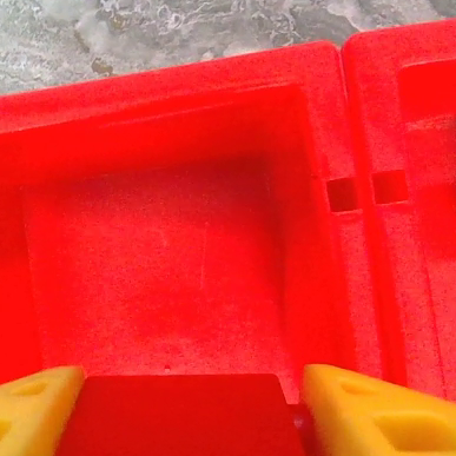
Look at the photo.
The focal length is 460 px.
Operator: Distance from the end of the fingers to the red lego, please.
Robot: Right now, the red lego is 1.8 centimetres from the gripper tips.
